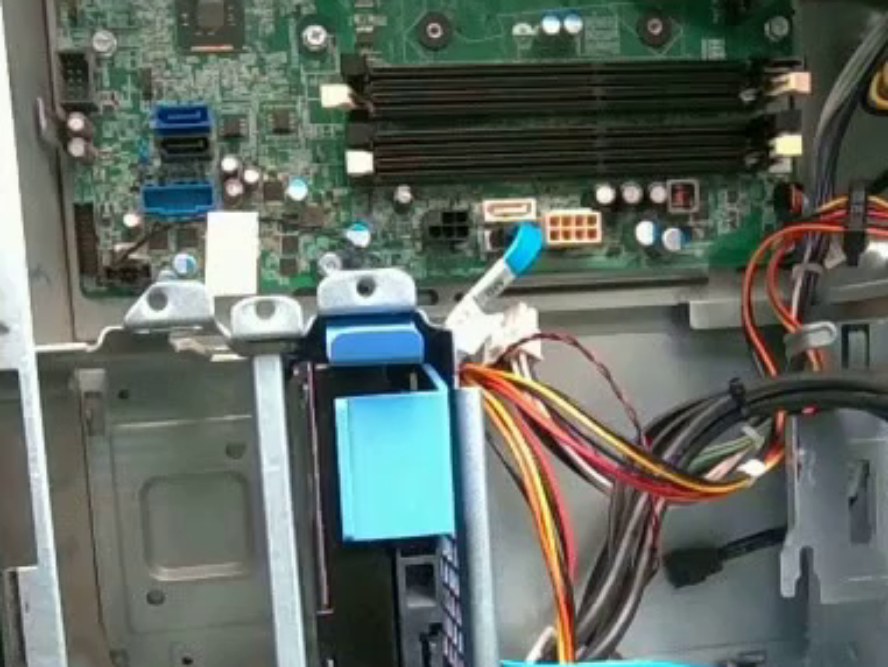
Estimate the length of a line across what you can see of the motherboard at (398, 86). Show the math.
True size ≈ 23.1 cm
Opposite edges: (57, 86), (788, 86)
Apparent size = 788 - 57 = 731 px
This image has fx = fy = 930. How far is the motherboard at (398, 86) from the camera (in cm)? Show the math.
Depth = focal length × true size / apparent size = 930 × 23.1 / 731 = 29.4 cm
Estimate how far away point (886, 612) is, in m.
0.287
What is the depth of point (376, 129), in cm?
29.2
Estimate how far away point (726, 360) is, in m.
0.331
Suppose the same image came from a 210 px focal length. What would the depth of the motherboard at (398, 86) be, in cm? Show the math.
Depth = focal length × true size / apparent size = 210 × 23.1 / 731 = 6.6 cm
